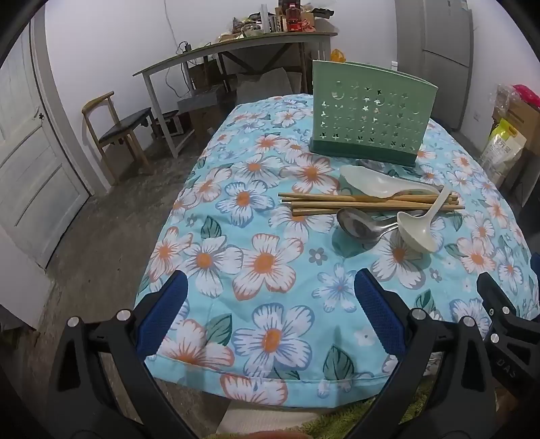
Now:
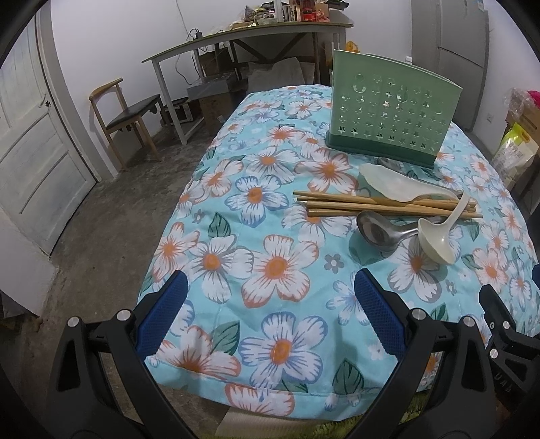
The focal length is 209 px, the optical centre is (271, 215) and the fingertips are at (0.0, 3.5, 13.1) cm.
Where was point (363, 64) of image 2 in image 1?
[341, 72]
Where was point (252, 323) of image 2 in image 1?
[243, 314]
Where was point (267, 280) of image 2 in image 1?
[255, 274]
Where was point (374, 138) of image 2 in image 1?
[354, 141]
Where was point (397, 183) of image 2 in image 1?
[377, 181]
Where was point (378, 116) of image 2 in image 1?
[357, 120]
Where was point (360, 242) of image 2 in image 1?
[342, 237]
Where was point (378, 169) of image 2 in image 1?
[359, 170]
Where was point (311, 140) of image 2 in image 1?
[295, 147]
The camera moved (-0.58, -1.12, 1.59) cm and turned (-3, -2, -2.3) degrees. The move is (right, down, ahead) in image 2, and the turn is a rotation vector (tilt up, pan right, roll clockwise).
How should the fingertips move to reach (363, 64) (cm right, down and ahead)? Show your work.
Same point in image 1: (341, 72)
Lens distortion: too large to triangulate
Depth ≈ 18.1 cm
Right of the camera ≈ 11.0 cm
Down from the camera ≈ -18.0 cm
Offset = (right, down, depth) − fingertips = (11.0, -18.0, 18.1) − (0.0, 3.5, 13.1) = (11.0, -21.5, 5.0) cm
If I closed now, would that point be between the fingertips? no
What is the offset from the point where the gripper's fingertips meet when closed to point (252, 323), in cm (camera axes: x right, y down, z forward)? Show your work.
Same point in image 1: (243, 314)
Lens distortion: too large to triangulate
Depth ≈ 14.5 cm
Right of the camera ≈ -1.5 cm
Down from the camera ≈ 8.3 cm
Offset = (right, down, depth) − fingertips = (-1.5, 8.3, 14.5) − (0.0, 3.5, 13.1) = (-1.5, 4.8, 1.4) cm
If I closed now, would that point be between the fingertips? no
